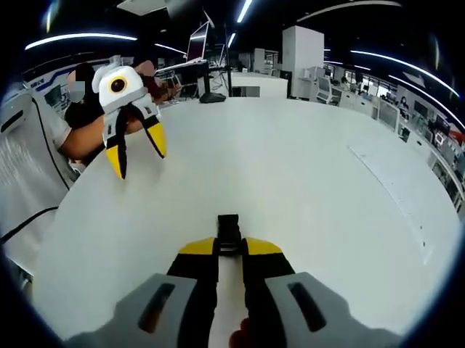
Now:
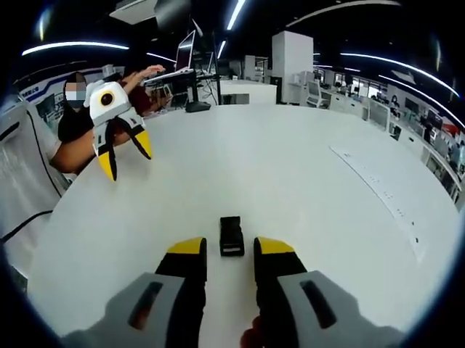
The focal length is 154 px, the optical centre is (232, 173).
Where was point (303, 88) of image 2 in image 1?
[313, 83]
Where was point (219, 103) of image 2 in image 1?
[230, 95]
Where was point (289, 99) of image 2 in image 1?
[299, 94]
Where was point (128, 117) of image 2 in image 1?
[143, 105]
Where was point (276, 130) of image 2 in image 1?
[292, 126]
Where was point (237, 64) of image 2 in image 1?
[247, 56]
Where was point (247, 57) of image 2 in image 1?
[256, 50]
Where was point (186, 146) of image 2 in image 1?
[200, 139]
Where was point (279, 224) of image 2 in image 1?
[301, 225]
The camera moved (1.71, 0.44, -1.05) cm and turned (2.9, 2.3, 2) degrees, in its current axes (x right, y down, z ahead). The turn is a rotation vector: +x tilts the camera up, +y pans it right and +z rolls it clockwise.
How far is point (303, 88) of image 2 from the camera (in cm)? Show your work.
In image 1: (313, 83)
Lens distortion: too large to triangulate
Depth by eye ≈ 312.1 cm
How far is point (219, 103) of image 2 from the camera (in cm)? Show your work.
In image 1: (230, 95)
Lens distortion: too large to triangulate
Depth by eye ≈ 166.2 cm
